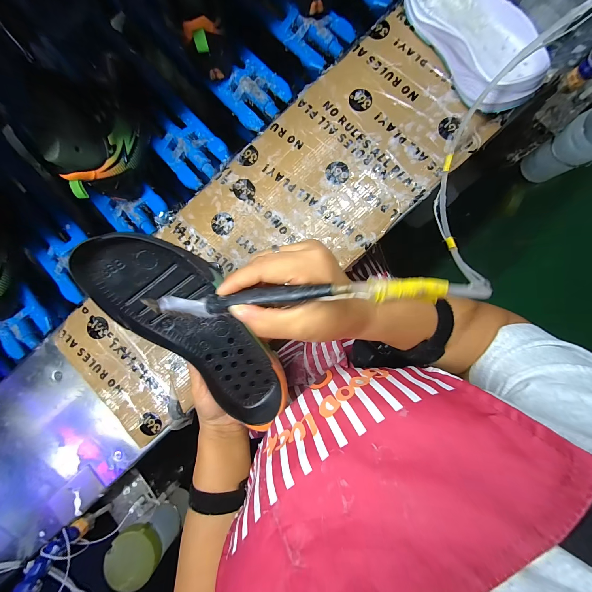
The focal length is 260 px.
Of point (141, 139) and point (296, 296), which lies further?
point (141, 139)

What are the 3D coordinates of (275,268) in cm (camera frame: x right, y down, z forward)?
(-1.4, -1.8, 17.0)

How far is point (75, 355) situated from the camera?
15.60 inches

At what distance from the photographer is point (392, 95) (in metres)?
0.38

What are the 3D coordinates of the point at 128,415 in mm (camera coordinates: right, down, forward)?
(-246, 175, 383)

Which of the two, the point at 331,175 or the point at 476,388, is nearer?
the point at 476,388

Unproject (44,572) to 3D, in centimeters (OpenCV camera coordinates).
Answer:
(-32.0, 35.1, 33.1)

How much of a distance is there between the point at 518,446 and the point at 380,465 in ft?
0.27

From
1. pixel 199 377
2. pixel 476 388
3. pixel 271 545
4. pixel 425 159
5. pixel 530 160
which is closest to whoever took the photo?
pixel 271 545

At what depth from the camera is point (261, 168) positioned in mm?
388

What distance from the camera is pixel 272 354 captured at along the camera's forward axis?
304 mm

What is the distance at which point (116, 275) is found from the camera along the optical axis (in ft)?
0.83

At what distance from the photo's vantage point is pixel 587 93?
0.41 meters

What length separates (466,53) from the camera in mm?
339

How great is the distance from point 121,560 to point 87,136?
601mm

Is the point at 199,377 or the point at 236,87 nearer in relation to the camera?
the point at 199,377

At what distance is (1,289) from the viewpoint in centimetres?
42.1

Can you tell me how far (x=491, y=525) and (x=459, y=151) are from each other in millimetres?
418

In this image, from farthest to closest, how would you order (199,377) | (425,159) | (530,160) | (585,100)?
1. (530,160)
2. (585,100)
3. (425,159)
4. (199,377)

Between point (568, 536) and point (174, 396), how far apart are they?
0.40 metres

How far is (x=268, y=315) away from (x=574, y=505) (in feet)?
0.61

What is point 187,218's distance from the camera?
1.292 feet

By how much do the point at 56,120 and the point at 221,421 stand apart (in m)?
0.44
